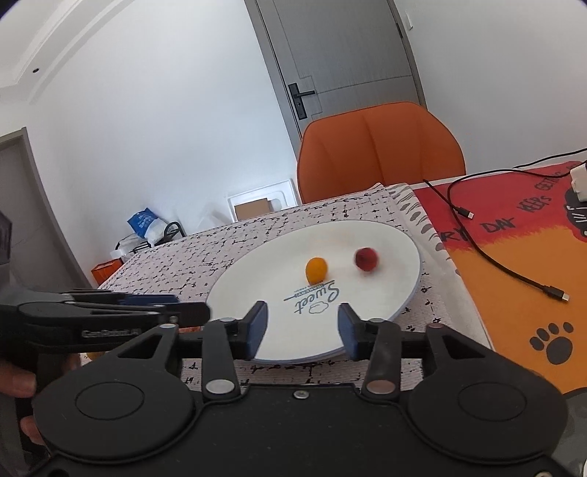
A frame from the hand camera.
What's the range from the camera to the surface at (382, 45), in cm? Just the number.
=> 129.8
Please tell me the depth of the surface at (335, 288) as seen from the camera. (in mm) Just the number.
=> 271
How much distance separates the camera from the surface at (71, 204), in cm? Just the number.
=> 201.1
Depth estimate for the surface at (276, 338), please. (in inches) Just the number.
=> 9.1
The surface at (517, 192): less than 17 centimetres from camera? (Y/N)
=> N
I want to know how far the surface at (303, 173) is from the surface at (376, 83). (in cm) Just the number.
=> 114.0
